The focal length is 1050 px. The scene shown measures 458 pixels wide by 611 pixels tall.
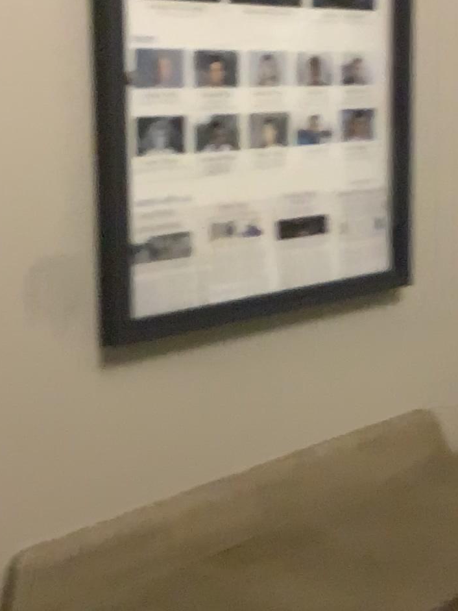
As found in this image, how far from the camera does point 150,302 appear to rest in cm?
233

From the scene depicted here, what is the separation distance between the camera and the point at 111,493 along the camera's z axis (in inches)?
92.7

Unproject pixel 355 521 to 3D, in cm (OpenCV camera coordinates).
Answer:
(31, 52, 263)

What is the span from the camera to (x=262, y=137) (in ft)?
8.10

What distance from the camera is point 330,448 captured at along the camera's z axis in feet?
9.03

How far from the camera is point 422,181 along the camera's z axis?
2890 mm

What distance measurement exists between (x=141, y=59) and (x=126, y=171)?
0.24m

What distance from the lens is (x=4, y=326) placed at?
6.92ft

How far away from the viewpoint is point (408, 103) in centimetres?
280

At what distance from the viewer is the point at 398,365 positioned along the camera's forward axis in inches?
116

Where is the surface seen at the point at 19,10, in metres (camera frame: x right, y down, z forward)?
(-0.41, -0.58, 2.02)

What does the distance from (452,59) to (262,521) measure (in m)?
1.37

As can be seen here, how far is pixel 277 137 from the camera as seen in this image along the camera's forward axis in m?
2.50

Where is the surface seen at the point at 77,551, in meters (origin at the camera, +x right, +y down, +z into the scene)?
(-0.31, 0.50, 2.26)
